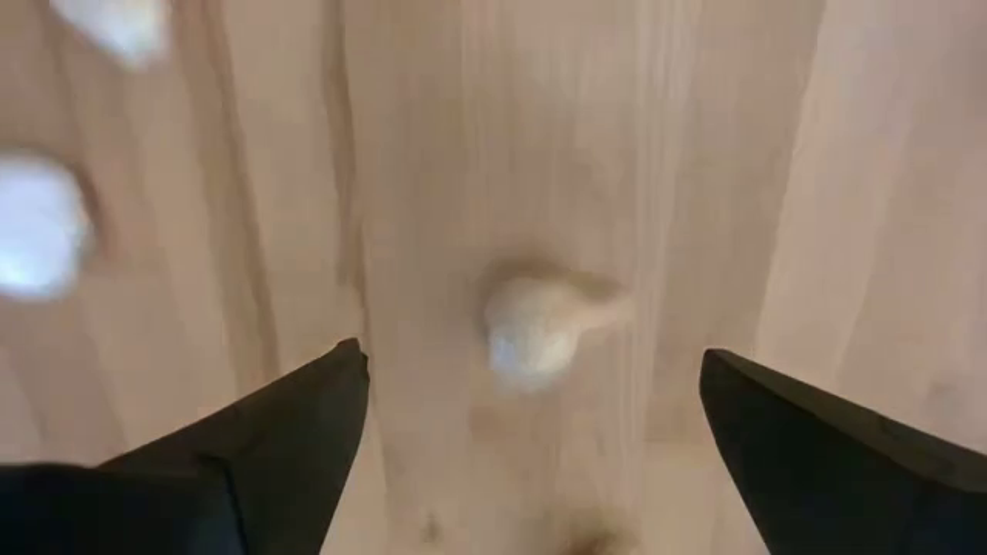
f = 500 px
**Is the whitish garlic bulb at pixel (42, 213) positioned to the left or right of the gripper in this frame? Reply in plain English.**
Relative to my fingers, the whitish garlic bulb at pixel (42, 213) is on my left.

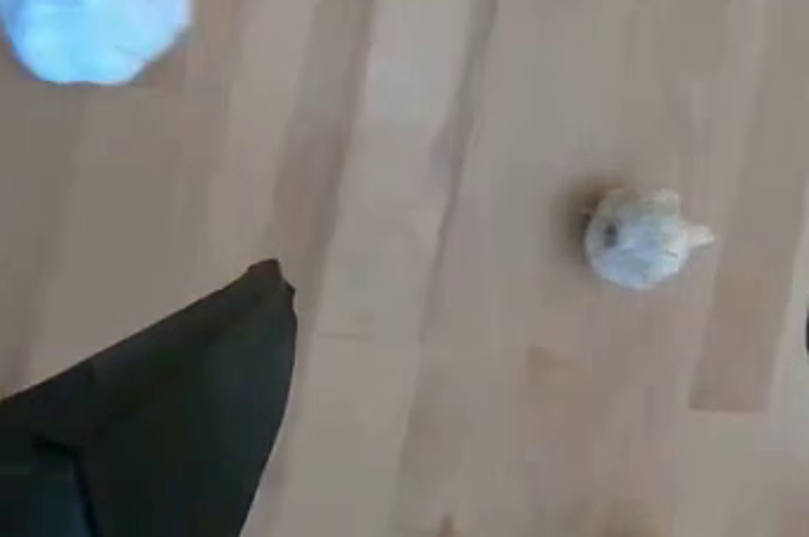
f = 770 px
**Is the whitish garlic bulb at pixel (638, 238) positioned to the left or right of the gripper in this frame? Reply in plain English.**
Relative to my fingers, the whitish garlic bulb at pixel (638, 238) is on my right.

